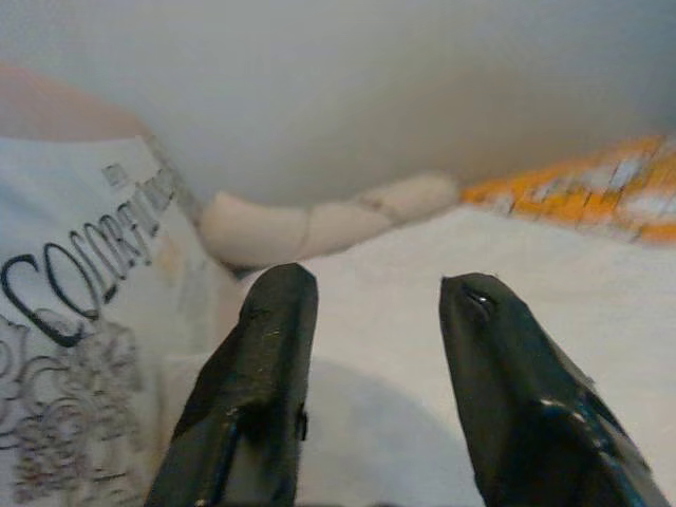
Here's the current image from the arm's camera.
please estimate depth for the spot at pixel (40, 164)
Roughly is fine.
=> 15 in
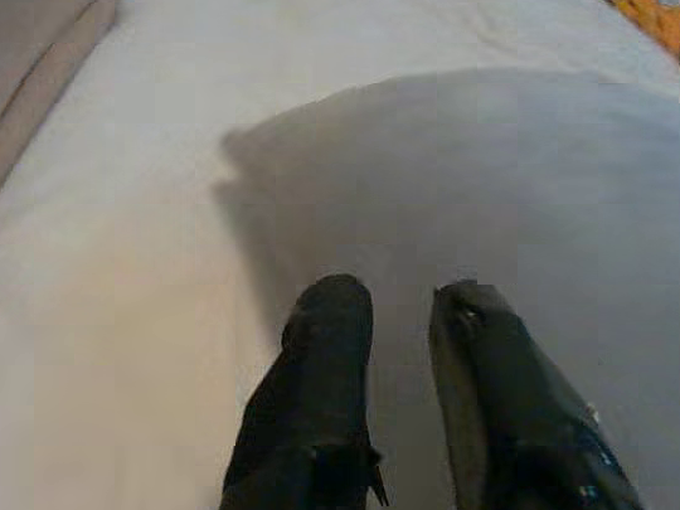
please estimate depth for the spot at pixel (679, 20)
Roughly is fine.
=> 32 in
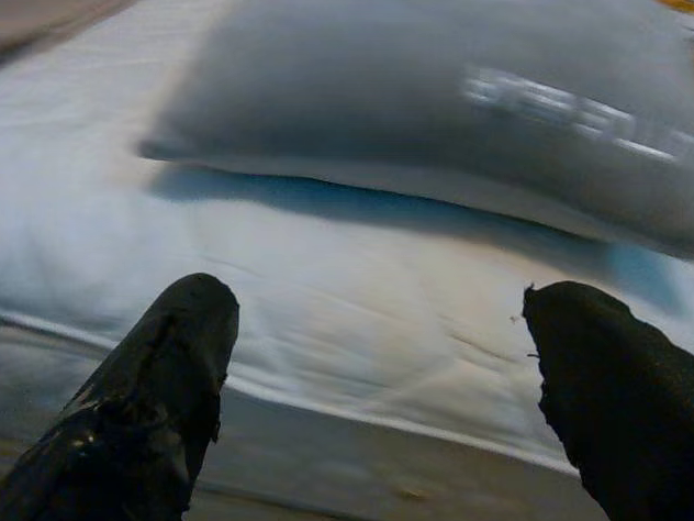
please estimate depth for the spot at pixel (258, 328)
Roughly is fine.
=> 12 in
